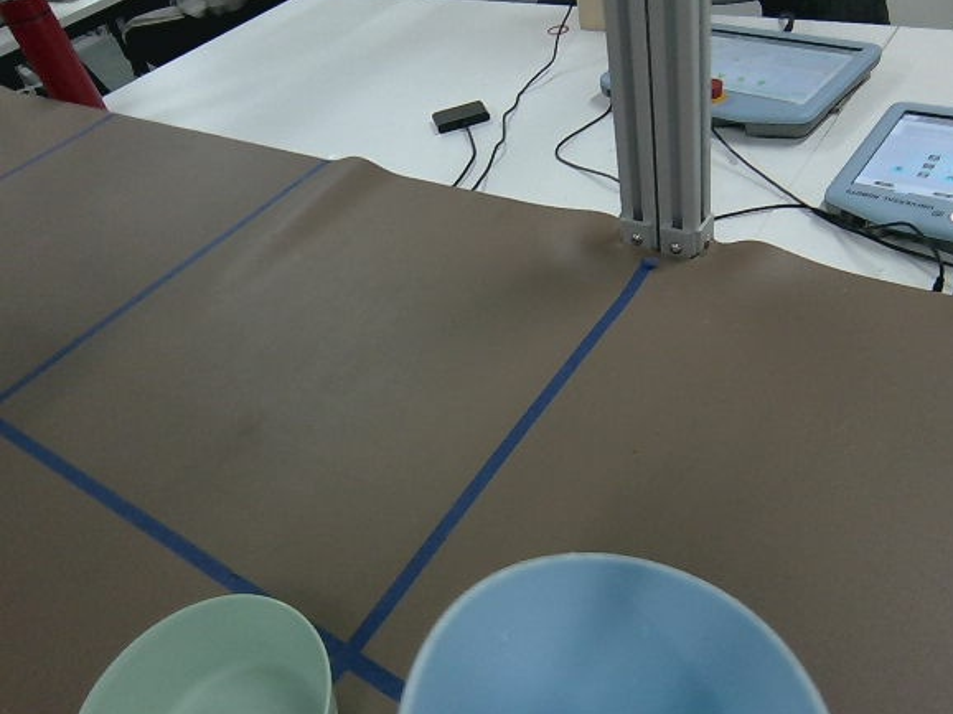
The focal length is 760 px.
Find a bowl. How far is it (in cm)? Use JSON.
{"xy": [221, 688], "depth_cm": 38.9}
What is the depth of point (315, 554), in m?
0.45
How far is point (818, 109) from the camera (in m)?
0.86
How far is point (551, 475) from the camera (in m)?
0.46
